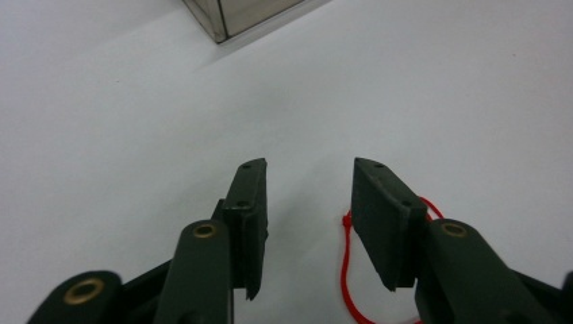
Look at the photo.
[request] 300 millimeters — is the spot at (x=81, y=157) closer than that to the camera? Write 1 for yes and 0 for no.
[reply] 1
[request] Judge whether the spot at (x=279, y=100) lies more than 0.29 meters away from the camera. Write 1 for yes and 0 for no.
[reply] 0
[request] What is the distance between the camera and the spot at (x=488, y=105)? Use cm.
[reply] 15.1 centimeters
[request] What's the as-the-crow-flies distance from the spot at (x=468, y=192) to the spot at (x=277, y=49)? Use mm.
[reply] 123 millimeters
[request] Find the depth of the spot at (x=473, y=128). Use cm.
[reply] 14.5 centimeters
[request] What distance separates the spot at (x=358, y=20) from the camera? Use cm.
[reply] 17.7 centimeters
